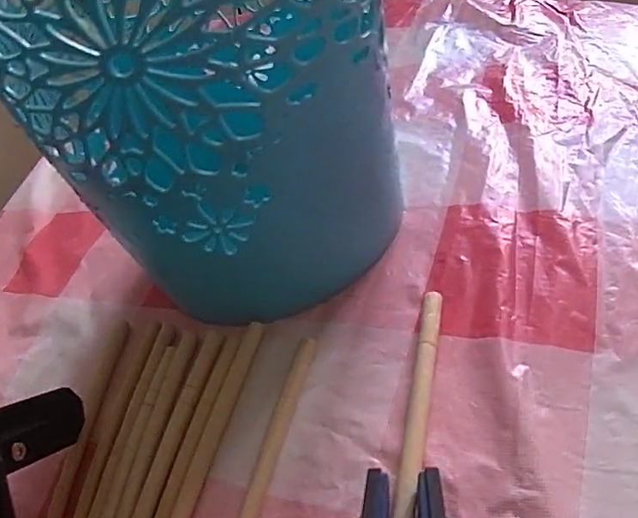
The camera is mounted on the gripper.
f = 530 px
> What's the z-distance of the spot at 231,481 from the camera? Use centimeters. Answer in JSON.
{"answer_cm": 13.7}
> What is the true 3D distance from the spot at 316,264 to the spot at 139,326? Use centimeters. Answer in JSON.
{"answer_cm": 7.9}
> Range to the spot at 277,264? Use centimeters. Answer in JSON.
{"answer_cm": 15.6}
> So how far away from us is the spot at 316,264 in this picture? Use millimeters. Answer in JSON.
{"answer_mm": 161}
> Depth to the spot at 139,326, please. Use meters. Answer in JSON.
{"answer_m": 0.193}
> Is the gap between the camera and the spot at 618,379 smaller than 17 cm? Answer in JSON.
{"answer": true}
